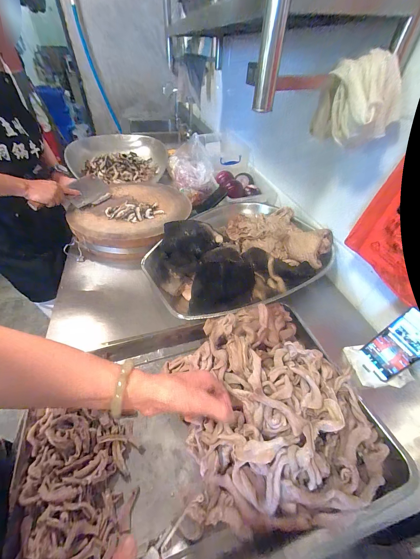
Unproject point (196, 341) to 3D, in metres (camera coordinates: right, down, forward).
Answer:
(-0.032, 0.148, 0.551)

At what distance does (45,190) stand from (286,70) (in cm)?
74.5

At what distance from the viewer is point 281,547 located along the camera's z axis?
0.300 metres

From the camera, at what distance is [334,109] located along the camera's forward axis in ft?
1.547

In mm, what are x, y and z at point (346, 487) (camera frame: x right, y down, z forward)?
(187, 285, 318)

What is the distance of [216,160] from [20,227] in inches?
32.65

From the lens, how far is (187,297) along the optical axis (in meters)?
0.635

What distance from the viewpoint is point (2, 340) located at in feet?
0.819

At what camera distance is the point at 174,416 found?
44.9 centimetres

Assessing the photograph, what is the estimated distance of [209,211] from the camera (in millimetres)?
872

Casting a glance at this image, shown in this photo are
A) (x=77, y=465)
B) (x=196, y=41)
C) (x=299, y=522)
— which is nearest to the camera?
(x=299, y=522)

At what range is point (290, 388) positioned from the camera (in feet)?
1.238

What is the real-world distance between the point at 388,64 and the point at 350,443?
25.25 inches

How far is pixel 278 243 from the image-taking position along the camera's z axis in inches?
28.50

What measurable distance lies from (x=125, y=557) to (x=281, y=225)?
762mm

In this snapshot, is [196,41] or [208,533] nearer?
[208,533]

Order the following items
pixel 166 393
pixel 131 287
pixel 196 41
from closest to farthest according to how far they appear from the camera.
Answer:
pixel 166 393 < pixel 131 287 < pixel 196 41

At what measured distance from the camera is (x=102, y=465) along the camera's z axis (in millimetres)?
370

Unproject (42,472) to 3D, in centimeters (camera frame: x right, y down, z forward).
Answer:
(-25.7, 29.7, 35.7)

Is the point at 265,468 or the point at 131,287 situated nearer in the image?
the point at 265,468

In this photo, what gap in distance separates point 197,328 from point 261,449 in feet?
0.923

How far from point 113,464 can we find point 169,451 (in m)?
0.092

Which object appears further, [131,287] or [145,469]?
[131,287]
